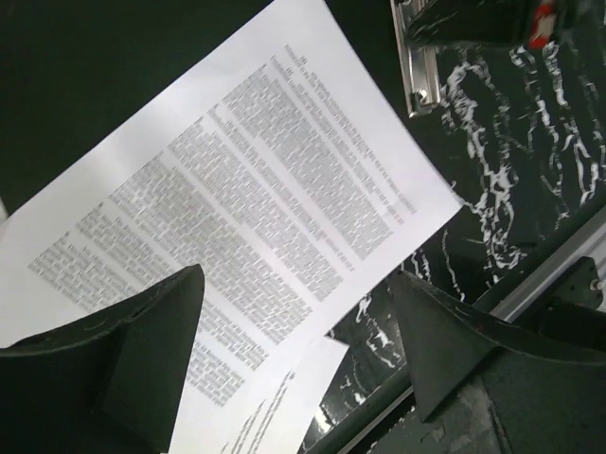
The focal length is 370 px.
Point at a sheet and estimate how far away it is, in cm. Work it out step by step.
Position in the image: (270, 170)
Opposite edges: (122, 125), (305, 347)
Size in pixels = √((305 − 122)² + (347 − 125)²) = 288 px
True size ≈ 20.7 cm
Distance from the camera = focal length × true size ÷ size in pixels = 370 × 20.7 ÷ 288 = 26.6 cm
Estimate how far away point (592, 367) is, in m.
0.049
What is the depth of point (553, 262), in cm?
42.2
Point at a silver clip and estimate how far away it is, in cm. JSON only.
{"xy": [418, 61], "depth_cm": 30.2}
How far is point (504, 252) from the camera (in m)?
0.385
